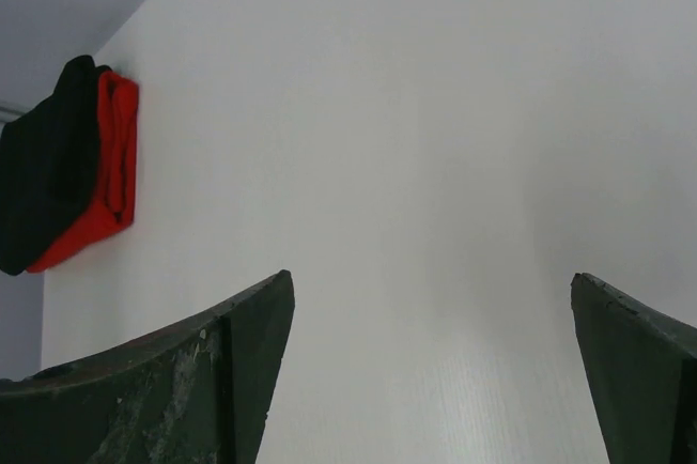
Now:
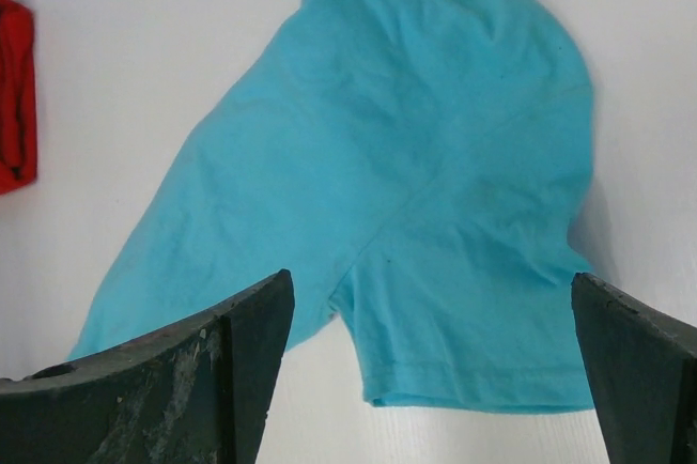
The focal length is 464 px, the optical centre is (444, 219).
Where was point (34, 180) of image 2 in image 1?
[131, 223]
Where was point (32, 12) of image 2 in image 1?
[138, 85]
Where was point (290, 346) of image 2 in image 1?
[334, 356]
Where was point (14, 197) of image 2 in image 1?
[116, 238]
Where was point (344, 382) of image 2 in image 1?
[383, 387]
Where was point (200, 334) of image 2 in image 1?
on the gripper
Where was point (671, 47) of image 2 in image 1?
[676, 30]
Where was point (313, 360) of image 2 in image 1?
[355, 368]
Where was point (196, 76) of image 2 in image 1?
[257, 118]
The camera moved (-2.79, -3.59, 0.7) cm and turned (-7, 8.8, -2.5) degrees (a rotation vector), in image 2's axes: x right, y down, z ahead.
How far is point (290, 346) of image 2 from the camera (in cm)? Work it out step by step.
Match in image 1: (334, 356)
Lens distortion: small
Corrected for the turn = (334, 356) rotated by (7, -8.8, 2.5) degrees = (255, 295)
Parallax in y = 295 - 346 = -51 px
Pixels from centre = 295 - 219 = 76 px
Depth = (focal length * move down - pixels from centre * move ahead) / parallax = (464 * (-3.59) - 76 * 0.7) / (-51) = (-1665.76 - 53.2) / (-51) = -1718.96 / (-51) = 33.7 cm
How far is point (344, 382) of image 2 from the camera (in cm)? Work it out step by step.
Match in image 1: (383, 387)
Lens distortion: small
Corrected for the turn = (383, 387) rotated by (7, -8.8, 2.5) degrees = (306, 325)
Parallax in y = 325 - 382 = -57 px
Pixels from centre = 325 - 219 = 106 px
Depth = (focal length * move down - pixels from centre * move ahead) / parallax = (464 * (-3.59) - 106 * 0.7) / (-57) = (-1665.76 - 74.2) / (-57) = -1739.96 / (-57) = 30.5 cm
